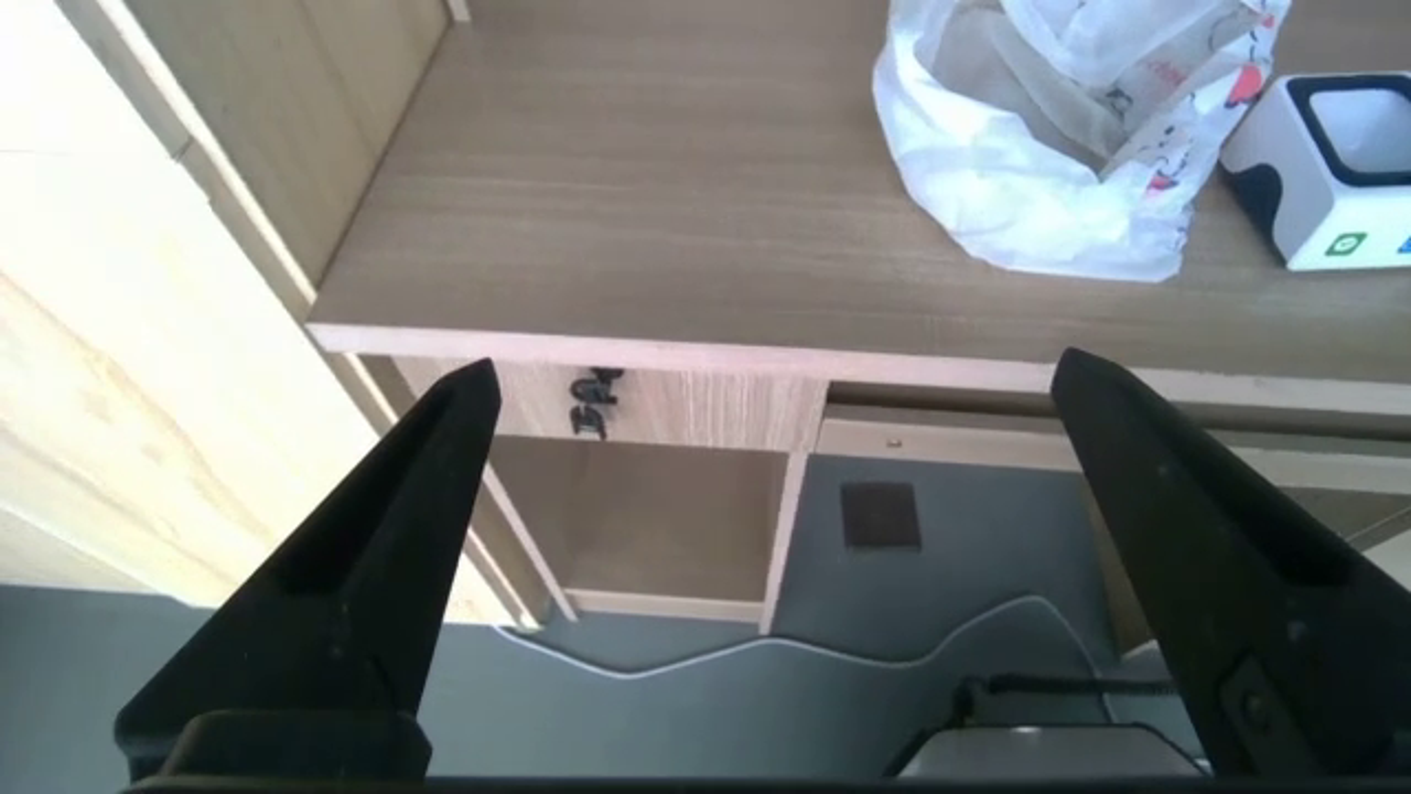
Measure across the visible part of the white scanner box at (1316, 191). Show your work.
True size ~ 12.0 cm
Opposite edges: (1316, 76), (1316, 270)
Size in the image = 270 - 76 = 194 px
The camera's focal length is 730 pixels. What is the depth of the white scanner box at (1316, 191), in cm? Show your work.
Depth = focal length * true size / size in the image = 730 * 12.0 / 194 = 45.2 cm
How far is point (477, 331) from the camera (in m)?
0.42
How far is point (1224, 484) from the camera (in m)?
0.09
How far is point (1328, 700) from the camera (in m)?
0.07
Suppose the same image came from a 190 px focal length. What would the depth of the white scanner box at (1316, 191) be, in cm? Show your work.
Depth = focal length * true size / size in the image = 190 * 12.0 / 194 = 11.8 cm
